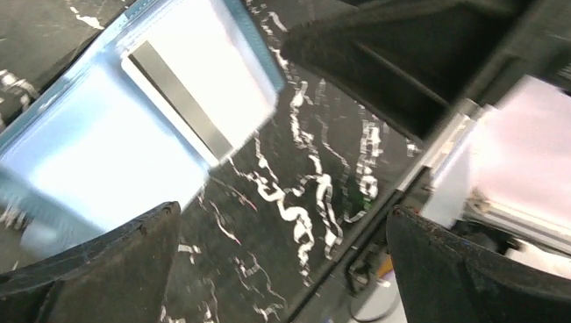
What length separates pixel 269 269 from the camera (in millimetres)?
346

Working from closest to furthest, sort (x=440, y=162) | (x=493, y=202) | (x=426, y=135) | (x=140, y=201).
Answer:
(x=426, y=135), (x=140, y=201), (x=440, y=162), (x=493, y=202)

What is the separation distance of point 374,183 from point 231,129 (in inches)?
9.92

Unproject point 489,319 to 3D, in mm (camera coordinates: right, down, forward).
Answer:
(40, 31, 74)

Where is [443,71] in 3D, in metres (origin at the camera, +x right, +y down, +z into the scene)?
(0.065, -0.037, 0.154)

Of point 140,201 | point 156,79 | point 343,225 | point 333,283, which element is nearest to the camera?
point 156,79

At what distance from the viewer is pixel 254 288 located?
1.111 ft

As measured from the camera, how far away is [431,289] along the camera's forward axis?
103 millimetres

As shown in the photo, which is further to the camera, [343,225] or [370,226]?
[370,226]

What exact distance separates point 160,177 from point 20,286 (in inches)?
6.02

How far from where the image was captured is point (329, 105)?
332mm

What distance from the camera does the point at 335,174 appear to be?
375 millimetres

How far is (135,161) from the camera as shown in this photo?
0.20 m

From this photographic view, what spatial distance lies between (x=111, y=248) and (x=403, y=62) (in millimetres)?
128

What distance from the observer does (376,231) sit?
1.574 ft

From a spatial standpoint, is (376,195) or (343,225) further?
(376,195)

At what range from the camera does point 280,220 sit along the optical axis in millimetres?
335

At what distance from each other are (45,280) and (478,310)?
8.8 centimetres

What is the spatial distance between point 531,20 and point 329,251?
13.08 inches

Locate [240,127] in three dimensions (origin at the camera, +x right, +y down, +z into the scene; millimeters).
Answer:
(-28, -21, 240)

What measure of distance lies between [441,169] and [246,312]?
0.40 m

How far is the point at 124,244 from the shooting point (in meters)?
0.10
